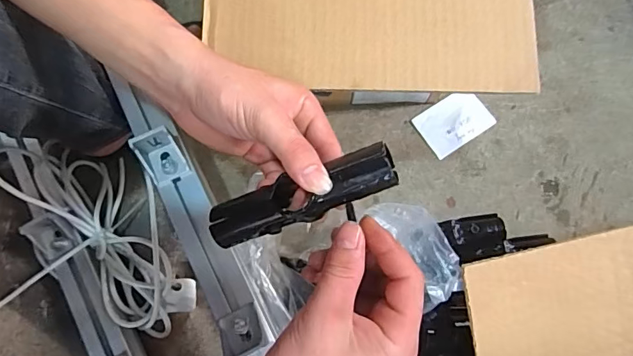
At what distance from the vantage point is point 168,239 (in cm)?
57.9

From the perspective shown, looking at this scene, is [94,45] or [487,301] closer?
[94,45]

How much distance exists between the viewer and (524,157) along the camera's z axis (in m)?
0.595

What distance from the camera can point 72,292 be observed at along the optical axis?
54.2 centimetres

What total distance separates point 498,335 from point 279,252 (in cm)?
27.5

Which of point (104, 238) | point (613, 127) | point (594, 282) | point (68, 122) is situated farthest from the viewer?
point (613, 127)

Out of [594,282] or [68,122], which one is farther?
[68,122]

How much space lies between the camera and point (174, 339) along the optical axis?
553 millimetres

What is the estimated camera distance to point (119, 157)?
610 mm

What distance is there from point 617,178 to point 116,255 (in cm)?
64.3

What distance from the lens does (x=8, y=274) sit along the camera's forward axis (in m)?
0.582

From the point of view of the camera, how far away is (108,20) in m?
0.286

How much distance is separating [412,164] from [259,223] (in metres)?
0.336

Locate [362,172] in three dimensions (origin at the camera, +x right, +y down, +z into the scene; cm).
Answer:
(3.0, -0.4, 28.8)

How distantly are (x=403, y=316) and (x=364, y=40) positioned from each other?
0.204 m

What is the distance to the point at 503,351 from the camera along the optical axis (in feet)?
1.239

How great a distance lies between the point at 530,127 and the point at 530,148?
3.0 centimetres

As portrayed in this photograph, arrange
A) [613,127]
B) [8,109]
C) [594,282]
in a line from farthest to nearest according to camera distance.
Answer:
1. [613,127]
2. [594,282]
3. [8,109]

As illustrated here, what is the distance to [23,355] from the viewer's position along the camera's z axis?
551mm

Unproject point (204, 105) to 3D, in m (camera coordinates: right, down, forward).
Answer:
(-0.071, -0.047, 0.289)

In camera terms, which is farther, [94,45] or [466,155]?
[466,155]

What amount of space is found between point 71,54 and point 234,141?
18.0 cm

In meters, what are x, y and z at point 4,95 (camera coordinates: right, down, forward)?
(-0.221, -0.059, 0.323)
